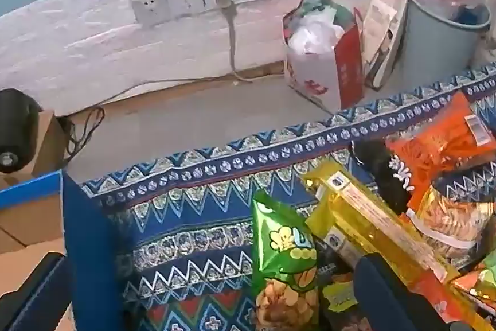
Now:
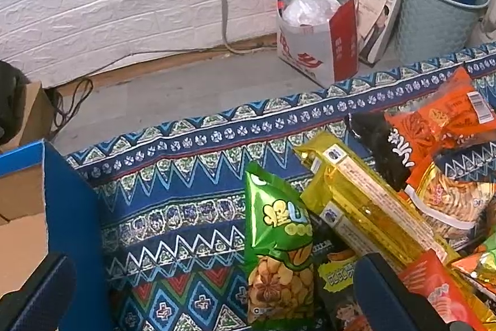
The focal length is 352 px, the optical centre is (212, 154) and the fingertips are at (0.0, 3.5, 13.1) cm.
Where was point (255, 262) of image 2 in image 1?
[263, 285]
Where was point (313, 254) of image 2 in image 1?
[318, 277]
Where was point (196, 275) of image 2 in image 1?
[207, 297]
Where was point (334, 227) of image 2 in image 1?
[338, 250]
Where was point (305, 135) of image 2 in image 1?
[310, 163]
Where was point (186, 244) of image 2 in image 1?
[197, 268]
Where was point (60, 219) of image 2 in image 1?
[77, 246]
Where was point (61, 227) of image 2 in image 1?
[78, 253]
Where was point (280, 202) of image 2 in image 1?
[286, 228]
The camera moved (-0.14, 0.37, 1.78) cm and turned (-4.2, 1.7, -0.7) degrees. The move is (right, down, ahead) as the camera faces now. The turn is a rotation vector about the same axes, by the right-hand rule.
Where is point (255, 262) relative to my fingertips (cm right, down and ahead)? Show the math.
In image 1: (263, 285)
Lens distortion: small
Without the rotation = (263, 285) rotated by (4.2, -1.7, 0.7) degrees = (250, 256)
Shift in y = 256 - 262 = -6 px, too small to triangulate
Depth by eye ~ 26.7 cm
Right of the camera ~ 3.5 cm
Down from the camera ~ 8.6 cm
From the fingertips = (right, down, depth) - fingertips = (3.5, 8.6, 26.7) - (0.0, 3.5, 13.1) = (3.5, 5.1, 13.6) cm
Between the fingers? no
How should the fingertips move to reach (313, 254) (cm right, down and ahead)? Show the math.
In image 1: (318, 277)
Lens distortion: too large to triangulate
Depth by eye ~ 28.4 cm
Right of the camera ~ 8.7 cm
Down from the camera ~ 8.6 cm
From the fingertips = (right, down, depth) - fingertips = (8.7, 8.6, 28.4) - (0.0, 3.5, 13.1) = (8.7, 5.1, 15.3) cm
Between the fingers? no
